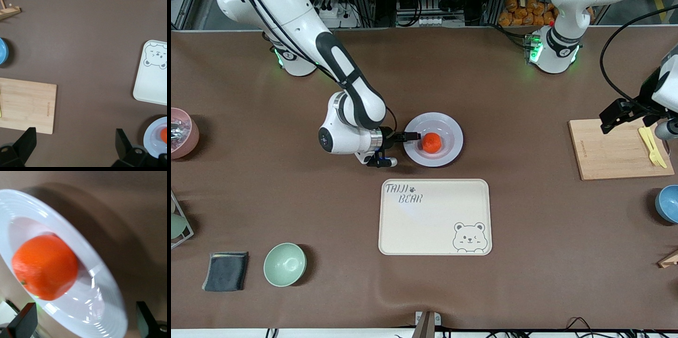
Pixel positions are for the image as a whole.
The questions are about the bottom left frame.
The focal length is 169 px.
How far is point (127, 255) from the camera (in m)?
0.155
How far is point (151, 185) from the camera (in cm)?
10.9
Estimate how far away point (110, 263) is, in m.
0.174
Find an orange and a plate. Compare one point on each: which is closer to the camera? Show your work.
Orange: at (45, 266), depth ≈ 15.8 cm
Plate: at (1, 208), depth ≈ 18.3 cm
Comparison: 15.8 < 18.3
Closer: orange
